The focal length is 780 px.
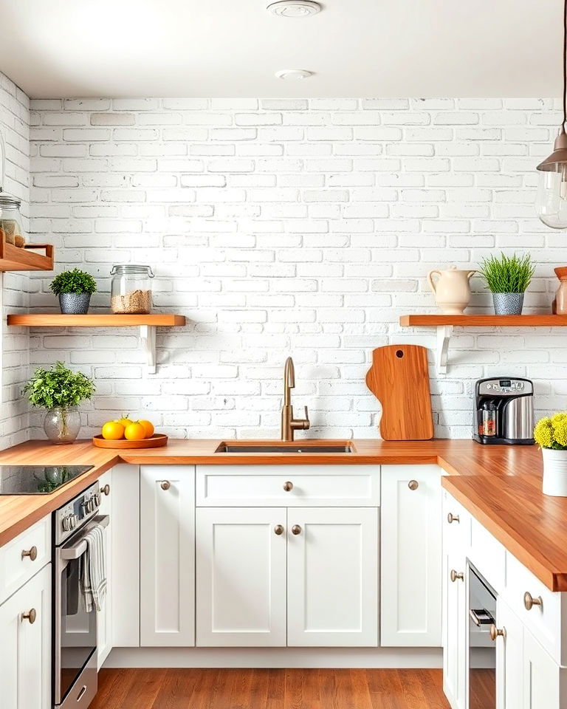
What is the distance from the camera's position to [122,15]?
8.95 feet

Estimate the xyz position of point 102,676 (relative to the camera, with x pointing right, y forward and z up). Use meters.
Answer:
(-0.74, 3.21, -1.33)

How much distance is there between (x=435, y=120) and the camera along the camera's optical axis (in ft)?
12.2

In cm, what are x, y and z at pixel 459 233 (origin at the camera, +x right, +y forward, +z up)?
(84, 371, 58)

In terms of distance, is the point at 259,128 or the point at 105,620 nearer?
the point at 105,620

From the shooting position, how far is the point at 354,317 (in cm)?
372

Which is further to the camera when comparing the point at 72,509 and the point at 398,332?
the point at 398,332

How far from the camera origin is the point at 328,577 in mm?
3203

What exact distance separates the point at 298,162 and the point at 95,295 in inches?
45.7

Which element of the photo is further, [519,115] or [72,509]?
[519,115]

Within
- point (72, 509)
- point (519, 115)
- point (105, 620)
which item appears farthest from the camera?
point (519, 115)

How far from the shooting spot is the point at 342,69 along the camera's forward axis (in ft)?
10.8

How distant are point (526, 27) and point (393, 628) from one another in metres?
2.39

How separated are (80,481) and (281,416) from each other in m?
1.17

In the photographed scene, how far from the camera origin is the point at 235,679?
3174 millimetres

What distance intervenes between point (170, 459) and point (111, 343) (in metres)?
0.83

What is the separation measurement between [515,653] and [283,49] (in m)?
2.31

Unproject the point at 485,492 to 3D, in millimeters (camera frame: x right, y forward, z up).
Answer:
(615, 2369, -420)

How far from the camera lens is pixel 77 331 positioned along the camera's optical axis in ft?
12.3

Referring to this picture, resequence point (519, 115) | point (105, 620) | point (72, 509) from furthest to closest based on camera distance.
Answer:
point (519, 115)
point (105, 620)
point (72, 509)

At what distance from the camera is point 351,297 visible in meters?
3.72

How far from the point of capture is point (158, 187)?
372 centimetres

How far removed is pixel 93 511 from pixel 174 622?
68 cm
